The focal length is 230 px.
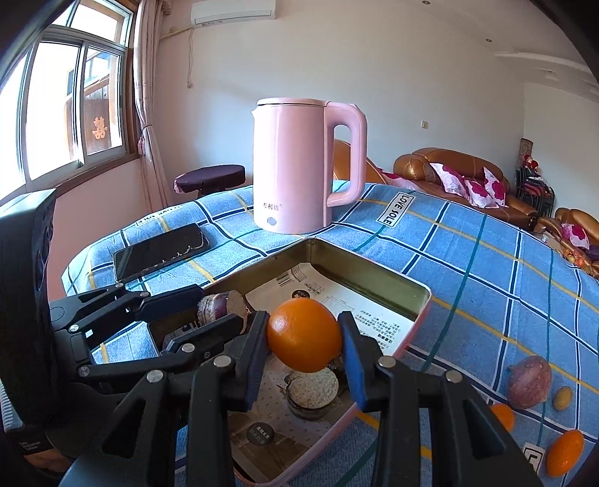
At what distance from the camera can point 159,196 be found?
66.24 inches

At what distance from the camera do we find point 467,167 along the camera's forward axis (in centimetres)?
208.5

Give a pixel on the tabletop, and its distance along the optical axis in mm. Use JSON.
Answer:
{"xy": [468, 244], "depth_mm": 290}

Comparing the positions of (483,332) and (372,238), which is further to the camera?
(372,238)

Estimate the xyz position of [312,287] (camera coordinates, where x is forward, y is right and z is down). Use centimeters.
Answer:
(25.5, 1.1, 3.2)

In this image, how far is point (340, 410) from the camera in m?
0.14

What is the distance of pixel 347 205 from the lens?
1.415 feet

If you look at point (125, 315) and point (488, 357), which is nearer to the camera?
point (125, 315)

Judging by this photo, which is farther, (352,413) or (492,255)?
(492,255)

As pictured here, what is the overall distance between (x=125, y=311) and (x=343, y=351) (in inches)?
5.57

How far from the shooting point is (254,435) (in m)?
0.12

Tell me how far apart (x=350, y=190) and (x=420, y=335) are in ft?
0.78

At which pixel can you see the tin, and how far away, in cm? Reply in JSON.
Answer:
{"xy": [419, 300], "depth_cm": 19.0}

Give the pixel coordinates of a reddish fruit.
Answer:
[529, 382]

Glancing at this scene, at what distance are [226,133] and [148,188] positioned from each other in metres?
0.90

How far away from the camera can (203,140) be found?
6.139 feet

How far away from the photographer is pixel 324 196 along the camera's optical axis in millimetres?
361

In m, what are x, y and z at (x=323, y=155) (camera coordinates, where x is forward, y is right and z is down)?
(0.324, 0.033, -0.155)

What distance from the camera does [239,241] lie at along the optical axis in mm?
344

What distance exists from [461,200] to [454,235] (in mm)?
1870
